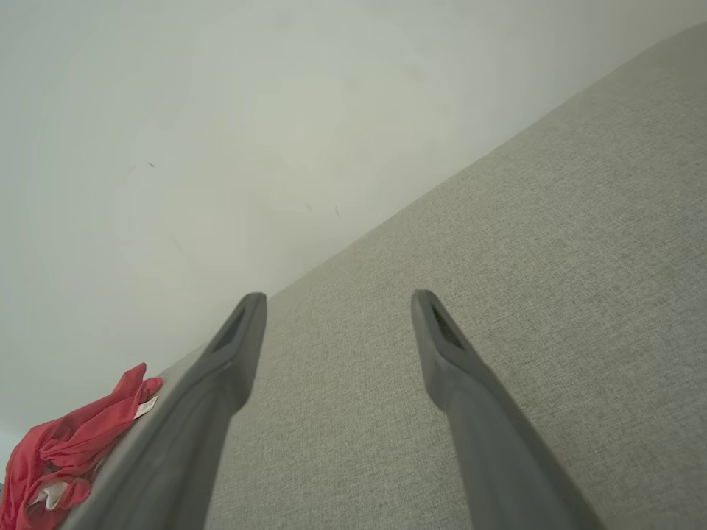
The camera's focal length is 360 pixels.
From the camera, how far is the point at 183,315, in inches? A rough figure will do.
29 inches
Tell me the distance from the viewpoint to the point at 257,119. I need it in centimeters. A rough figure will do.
55 centimeters
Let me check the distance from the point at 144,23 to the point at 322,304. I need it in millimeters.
456 millimeters
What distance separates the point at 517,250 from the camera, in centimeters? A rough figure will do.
25 centimeters
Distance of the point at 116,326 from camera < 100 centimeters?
yes
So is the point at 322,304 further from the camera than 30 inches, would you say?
no
